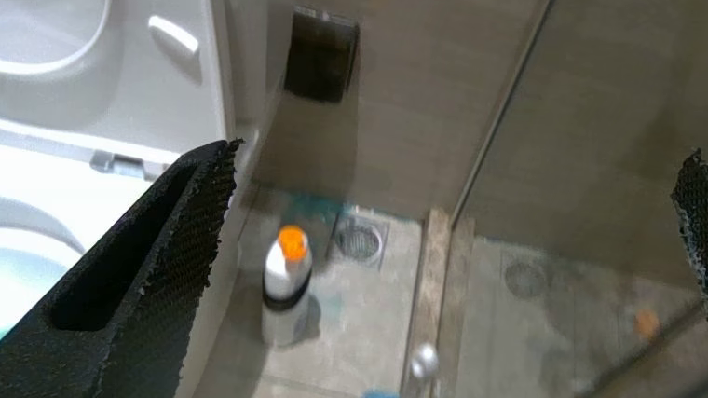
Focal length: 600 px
How far is the orange-capped bottle located at (285,284) from where the picture was taken?
Options: 82.4 cm | 144.4 cm | 47.1 cm | 253.0 cm
Answer:
82.4 cm
How far is point (604,156) from where the picture was taken?
Options: 188.7 cm | 89.2 cm
Answer:
89.2 cm
How far is point (496,313) from where the picture was taken?
Options: 145.3 cm | 103.2 cm
Answer:
103.2 cm
How far is point (245,75) from where the picture was taken?
Options: 58.2 cm | 27.8 cm
Answer:
58.2 cm
How far is point (139,127) from where the picture was taken?
Options: 58.1 cm | 114.1 cm
Answer:
58.1 cm
How far is point (572,288) from where the picture was taken?
Options: 169.1 cm | 107.7 cm | 265.6 cm | 68.6 cm
Answer:
107.7 cm
